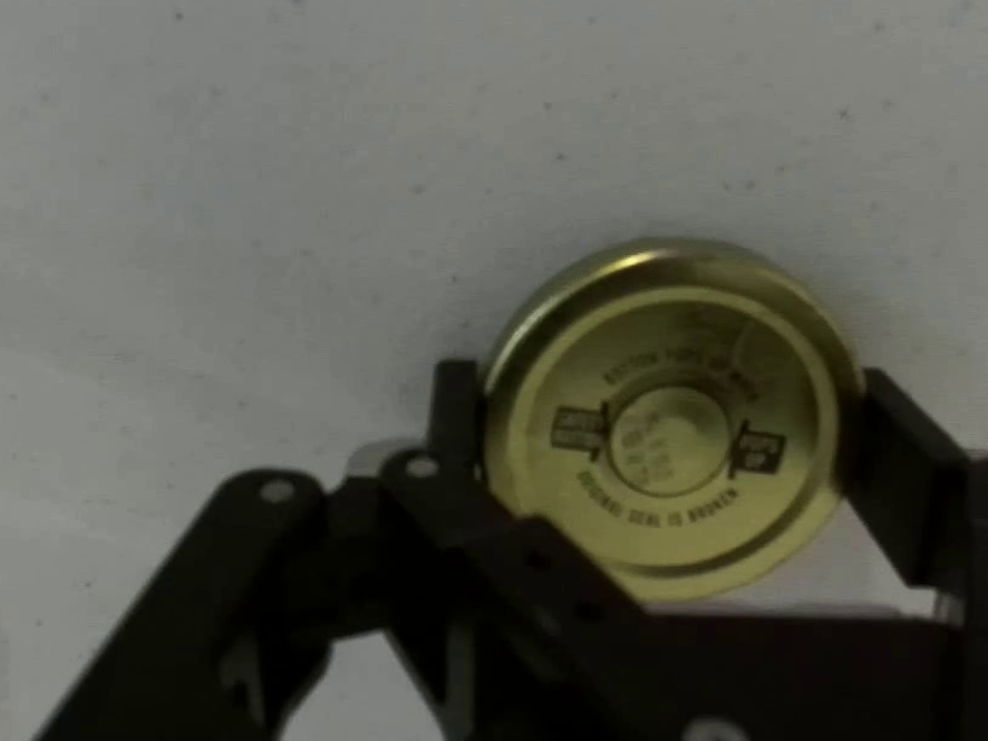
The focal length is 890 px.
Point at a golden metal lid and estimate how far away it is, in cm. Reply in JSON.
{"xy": [674, 427], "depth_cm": 14.5}
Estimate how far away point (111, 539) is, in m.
0.179
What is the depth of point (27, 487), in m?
0.174
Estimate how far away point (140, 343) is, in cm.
16.4
